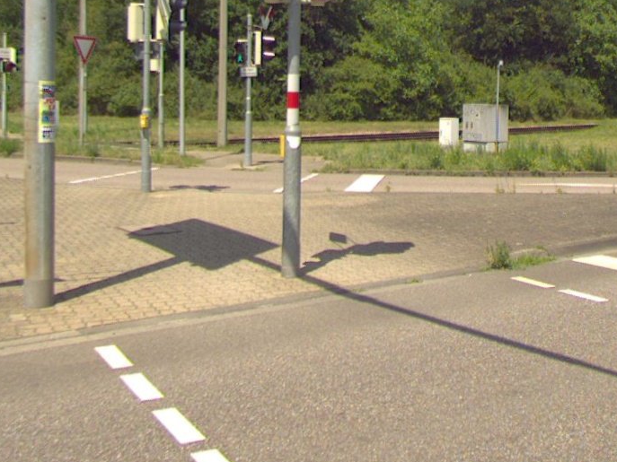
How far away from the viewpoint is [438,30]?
184 ft

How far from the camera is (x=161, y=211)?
12.4m

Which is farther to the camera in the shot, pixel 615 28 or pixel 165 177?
pixel 615 28

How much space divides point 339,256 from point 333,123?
35.1 meters

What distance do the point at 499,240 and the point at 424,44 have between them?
138 ft

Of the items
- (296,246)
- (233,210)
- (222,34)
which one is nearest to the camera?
(296,246)

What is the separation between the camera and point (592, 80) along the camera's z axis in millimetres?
60584

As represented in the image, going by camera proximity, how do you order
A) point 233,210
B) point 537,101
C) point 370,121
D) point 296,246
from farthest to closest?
point 537,101, point 370,121, point 233,210, point 296,246

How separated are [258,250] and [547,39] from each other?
56.3 meters

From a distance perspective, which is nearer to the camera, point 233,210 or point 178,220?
point 178,220

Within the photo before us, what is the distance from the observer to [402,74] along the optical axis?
48.6 m

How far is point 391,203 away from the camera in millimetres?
13020

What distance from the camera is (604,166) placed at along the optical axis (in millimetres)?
21088

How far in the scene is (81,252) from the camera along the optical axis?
30.0ft

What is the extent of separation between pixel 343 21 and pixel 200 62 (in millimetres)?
9040

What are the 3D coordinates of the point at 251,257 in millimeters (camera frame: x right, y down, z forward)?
(-546, 241, 8905)

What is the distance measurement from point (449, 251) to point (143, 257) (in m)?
3.08

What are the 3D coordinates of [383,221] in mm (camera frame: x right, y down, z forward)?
(969, -127, 11351)

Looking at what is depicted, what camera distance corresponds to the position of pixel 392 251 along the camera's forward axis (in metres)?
9.32

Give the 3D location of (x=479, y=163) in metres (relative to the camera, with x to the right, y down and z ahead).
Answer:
(4.14, -1.55, 21.27)

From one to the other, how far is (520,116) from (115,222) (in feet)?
145

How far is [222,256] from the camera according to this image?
355 inches

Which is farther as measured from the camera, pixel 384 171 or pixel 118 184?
pixel 384 171
